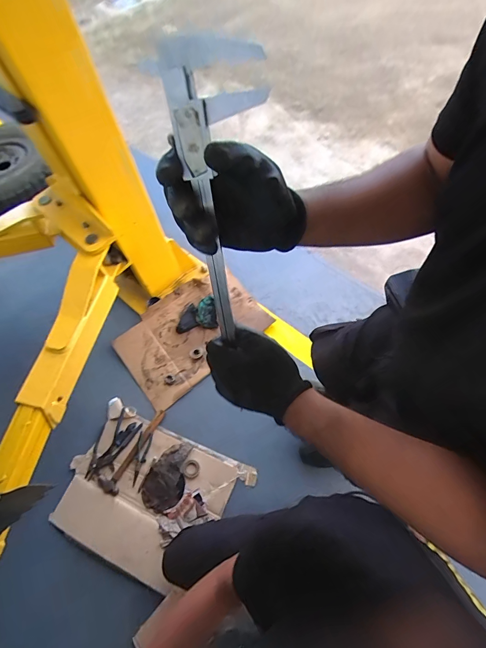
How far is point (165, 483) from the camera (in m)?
1.204
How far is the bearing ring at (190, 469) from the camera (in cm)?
122.4
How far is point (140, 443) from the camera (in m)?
1.250
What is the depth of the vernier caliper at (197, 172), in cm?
33.0
